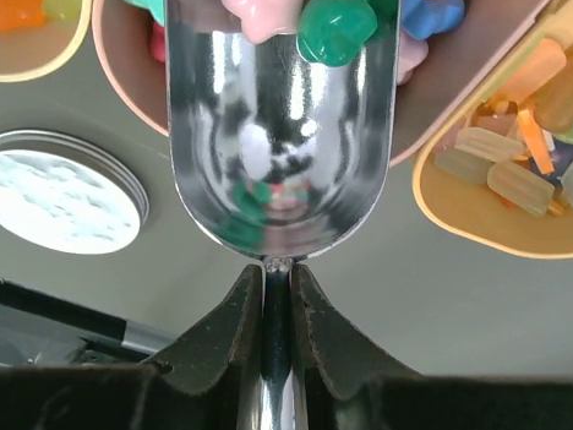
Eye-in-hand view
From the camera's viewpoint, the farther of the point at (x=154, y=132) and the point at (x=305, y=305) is the point at (x=154, y=132).
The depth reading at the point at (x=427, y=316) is 33.5 centimeters.
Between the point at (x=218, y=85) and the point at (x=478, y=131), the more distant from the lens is the point at (x=478, y=131).
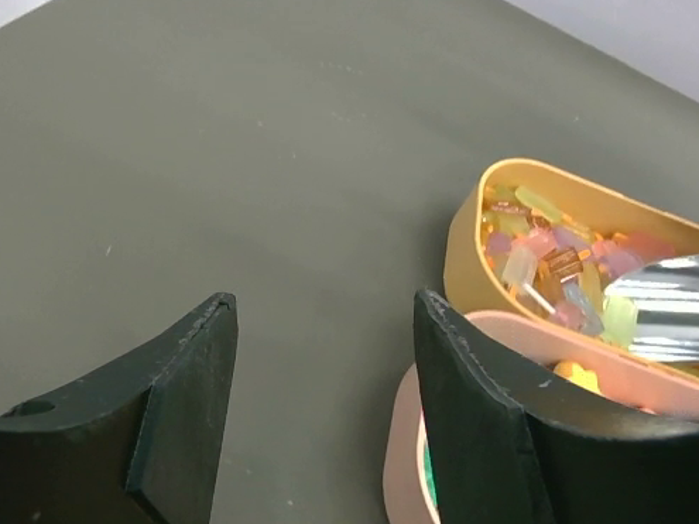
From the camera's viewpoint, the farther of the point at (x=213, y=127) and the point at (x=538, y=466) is the point at (x=213, y=127).
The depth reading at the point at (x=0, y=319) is 20.5 centimeters.
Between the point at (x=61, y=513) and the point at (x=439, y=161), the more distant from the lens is the point at (x=439, y=161).
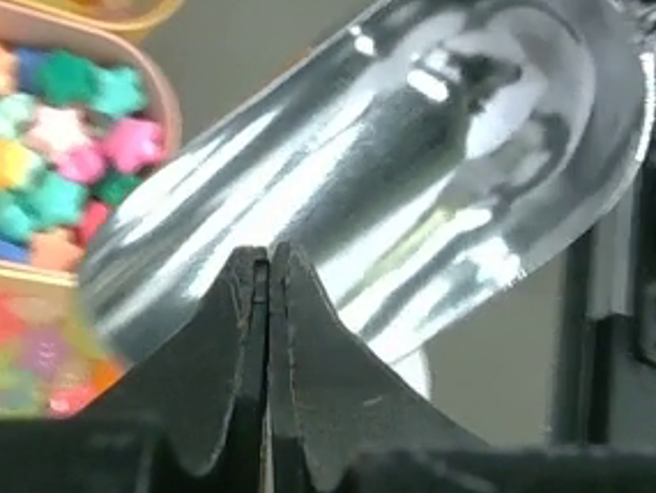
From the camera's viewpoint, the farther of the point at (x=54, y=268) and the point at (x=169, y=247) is the point at (x=54, y=268).
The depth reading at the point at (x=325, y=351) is 10.0 centimeters.
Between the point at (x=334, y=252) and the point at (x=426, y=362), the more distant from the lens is the point at (x=426, y=362).
